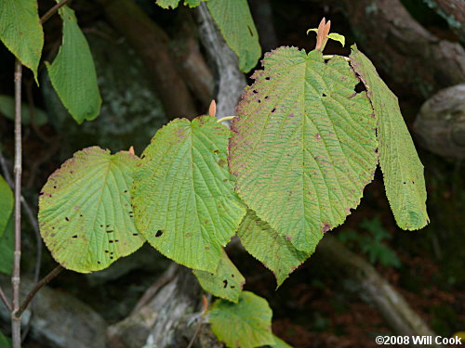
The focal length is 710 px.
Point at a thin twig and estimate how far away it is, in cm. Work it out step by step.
Position in the image: (38, 288)
Opposite edges: (16, 315), (59, 265)
Size in pixels = √((59 - 16)² + (315 - 265)²) = 66 px
True size ≈ 6.1 cm
Depth = focal length · true size / size in pixels = 710 · 6.1 / 66 = 65.6 cm
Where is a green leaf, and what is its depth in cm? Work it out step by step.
Position in the image: (303, 144)
Opposite edges: (301, 250), (303, 51)
Size in pixels = √((303 - 301)² + (250 - 51)²) = 199 px
True size ≈ 14.8 cm
Depth = focal length · true size / size in pixels = 710 · 14.8 / 199 = 52.8 cm
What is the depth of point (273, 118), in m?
0.528
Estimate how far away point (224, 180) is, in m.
0.556
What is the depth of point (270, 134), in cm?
52.5
